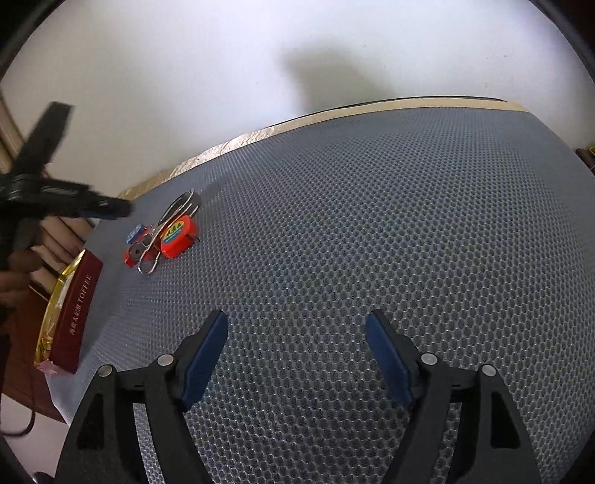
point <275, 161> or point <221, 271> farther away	point <275, 161>
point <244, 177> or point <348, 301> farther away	point <244, 177>
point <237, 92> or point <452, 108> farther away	point <237, 92>
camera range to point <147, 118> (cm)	38
